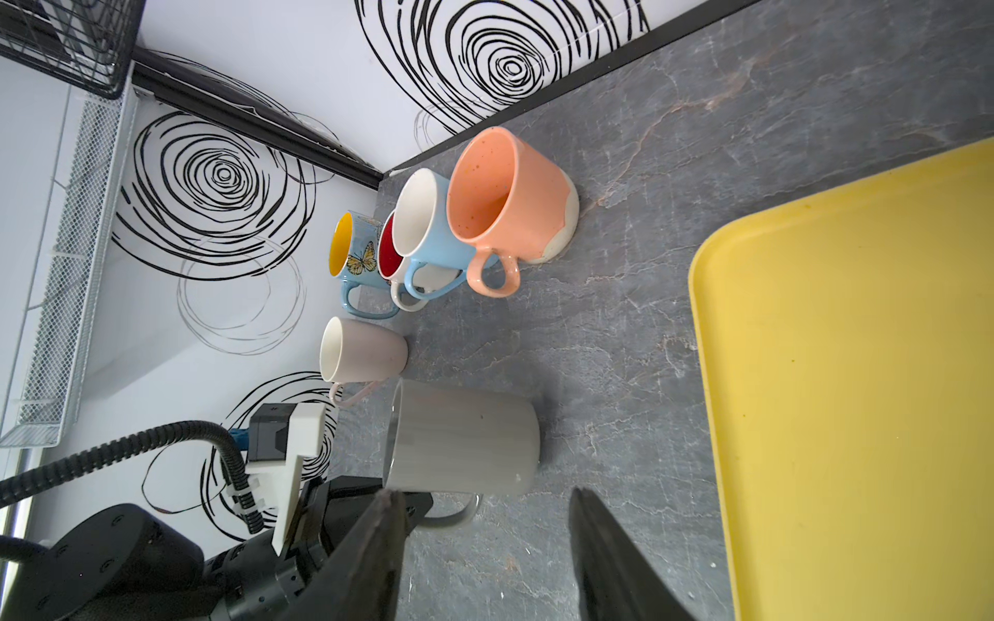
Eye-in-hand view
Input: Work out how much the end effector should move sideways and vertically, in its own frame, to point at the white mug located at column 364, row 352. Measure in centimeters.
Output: left 15.6 centimeters; down 16.8 centimeters
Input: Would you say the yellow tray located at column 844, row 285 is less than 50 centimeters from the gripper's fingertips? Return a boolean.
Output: true
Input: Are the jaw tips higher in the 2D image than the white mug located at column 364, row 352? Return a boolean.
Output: false
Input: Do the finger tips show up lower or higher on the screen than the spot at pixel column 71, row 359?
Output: lower
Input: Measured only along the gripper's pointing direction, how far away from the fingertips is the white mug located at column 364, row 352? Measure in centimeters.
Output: approx. 32.6 centimeters
